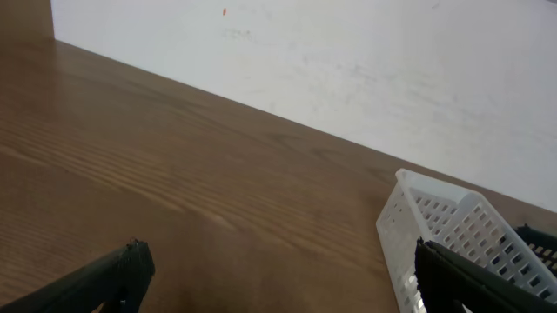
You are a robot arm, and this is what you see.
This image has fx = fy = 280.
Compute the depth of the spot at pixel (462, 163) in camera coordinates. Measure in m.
0.610 meters.
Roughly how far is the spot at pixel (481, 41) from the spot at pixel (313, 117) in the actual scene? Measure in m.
0.331 meters.
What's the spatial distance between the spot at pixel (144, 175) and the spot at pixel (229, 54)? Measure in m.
0.331 meters.
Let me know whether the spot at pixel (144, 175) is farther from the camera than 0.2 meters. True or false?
True.
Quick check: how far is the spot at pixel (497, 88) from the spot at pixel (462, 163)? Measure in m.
0.166 meters.
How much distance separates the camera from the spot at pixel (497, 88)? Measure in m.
0.527 meters.
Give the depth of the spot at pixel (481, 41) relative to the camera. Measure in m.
0.496 meters.
